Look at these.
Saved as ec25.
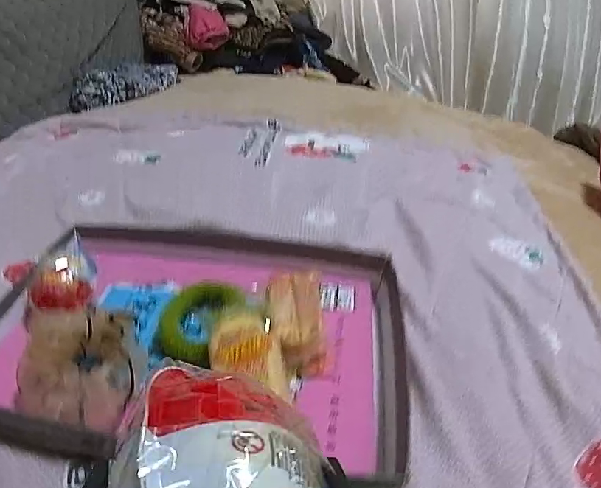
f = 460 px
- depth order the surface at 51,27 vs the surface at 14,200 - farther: The surface at 51,27.
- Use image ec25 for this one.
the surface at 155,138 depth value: 0.732 metres.
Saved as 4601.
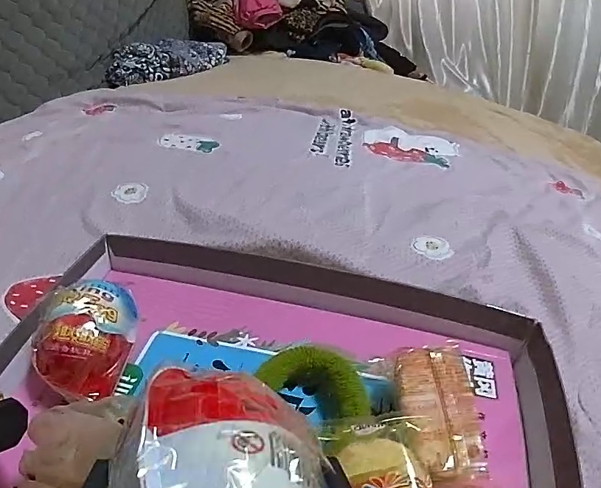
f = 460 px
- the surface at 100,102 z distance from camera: 0.699 metres.
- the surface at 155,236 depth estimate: 0.347 metres.
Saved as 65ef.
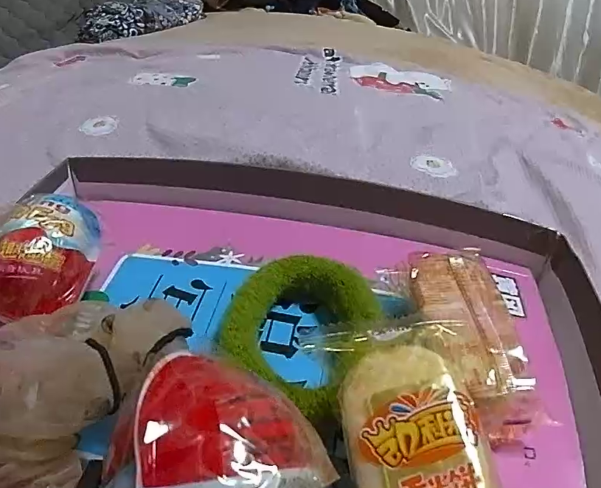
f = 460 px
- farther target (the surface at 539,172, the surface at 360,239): The surface at 539,172.
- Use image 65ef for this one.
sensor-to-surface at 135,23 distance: 0.944 metres.
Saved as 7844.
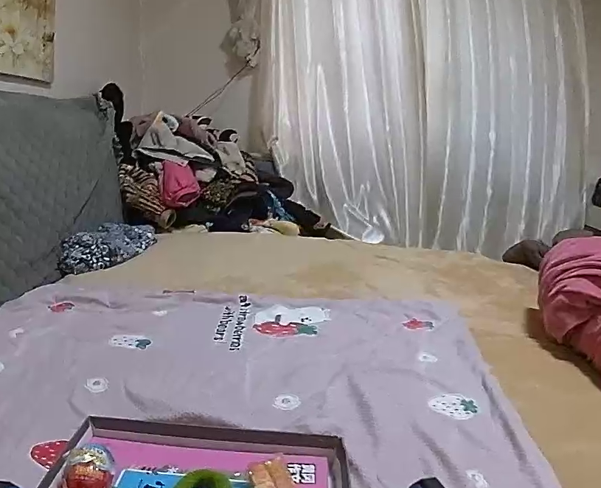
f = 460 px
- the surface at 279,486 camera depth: 0.385 metres.
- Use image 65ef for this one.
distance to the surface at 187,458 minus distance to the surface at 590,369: -0.104 metres.
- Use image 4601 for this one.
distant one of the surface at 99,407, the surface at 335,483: The surface at 99,407.
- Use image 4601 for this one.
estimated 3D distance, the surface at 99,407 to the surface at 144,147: 0.408 metres.
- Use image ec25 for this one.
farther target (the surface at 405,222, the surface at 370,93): The surface at 370,93.
